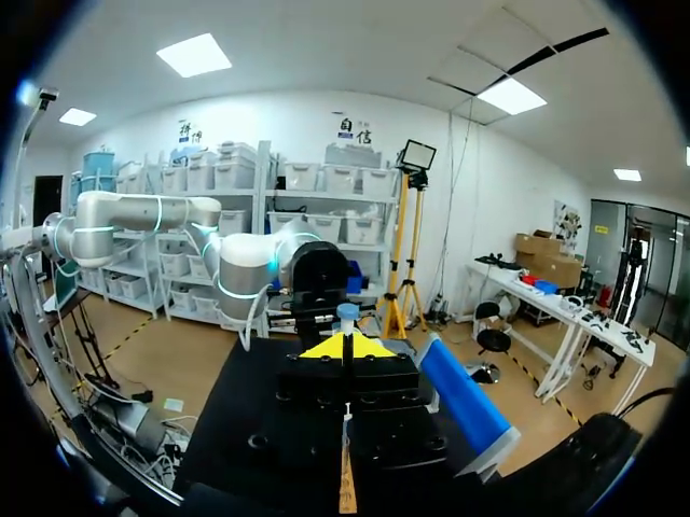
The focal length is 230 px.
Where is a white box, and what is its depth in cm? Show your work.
Pixel: (362, 228)
Edges: (346, 229), (380, 232)
Size in pixels = sqrt((380 - 346)**2 + (232 - 229)**2) = 34 px
True size ~ 27.5 cm
Distance from the camera = focal length * true size / size in pixels = 230 * 27.5 / 34 = 186.0 cm
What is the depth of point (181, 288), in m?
2.061
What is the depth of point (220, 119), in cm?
201.2
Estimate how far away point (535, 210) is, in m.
2.715
